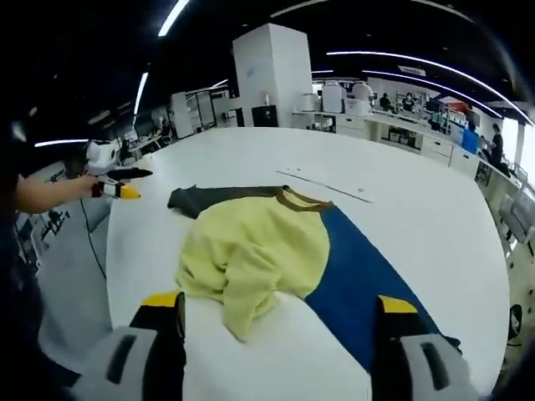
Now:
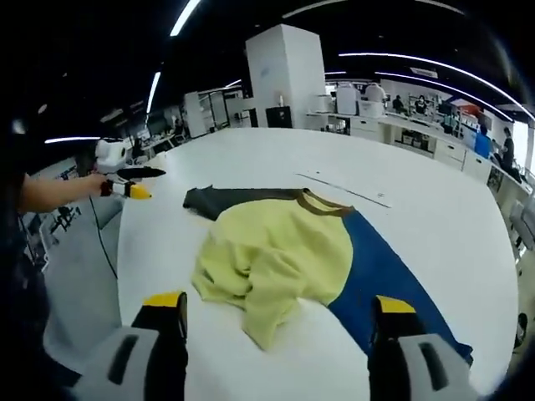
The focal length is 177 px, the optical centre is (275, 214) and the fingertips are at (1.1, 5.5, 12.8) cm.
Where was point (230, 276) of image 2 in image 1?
[210, 272]
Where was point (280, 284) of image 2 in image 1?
[255, 277]
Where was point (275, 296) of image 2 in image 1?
[250, 289]
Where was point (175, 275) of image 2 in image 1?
[160, 273]
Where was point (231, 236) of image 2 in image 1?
[211, 233]
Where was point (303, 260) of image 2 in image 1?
[280, 254]
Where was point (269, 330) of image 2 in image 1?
[245, 323]
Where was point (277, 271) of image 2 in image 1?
[252, 265]
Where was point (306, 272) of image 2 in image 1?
[282, 266]
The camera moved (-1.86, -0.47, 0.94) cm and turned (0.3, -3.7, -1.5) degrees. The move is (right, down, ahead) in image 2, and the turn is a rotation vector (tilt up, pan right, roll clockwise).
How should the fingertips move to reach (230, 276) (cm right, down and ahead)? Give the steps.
In image 1: (210, 272)
Lens distortion: small
With the camera's turn undone = (210, 272) rotated by (-0.3, 3.7, 1.5) degrees = (221, 270)
Parallax in x = 221 - 230 = -9 px, too small to triangulate
Estimated depth: about 23.0 cm
Right of the camera: about -6.2 cm
Down from the camera: about 8.7 cm
From the fingertips = (right, down, depth) - fingertips = (-6.2, 8.7, 23.0) - (1.1, 5.5, 12.8) = (-7.3, 3.2, 10.2) cm
If I closed now, would that point be between the fingertips? no
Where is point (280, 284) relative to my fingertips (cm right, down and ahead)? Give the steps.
In image 1: (255, 277)
Lens distortion: too large to triangulate
Estimated depth: about 19.1 cm
Right of the camera: about 0.6 cm
Down from the camera: about 8.0 cm
From the fingertips = (right, down, depth) - fingertips = (0.6, 8.0, 19.1) - (1.1, 5.5, 12.8) = (-0.5, 2.5, 6.3) cm
If I closed now, would that point be between the fingertips? no
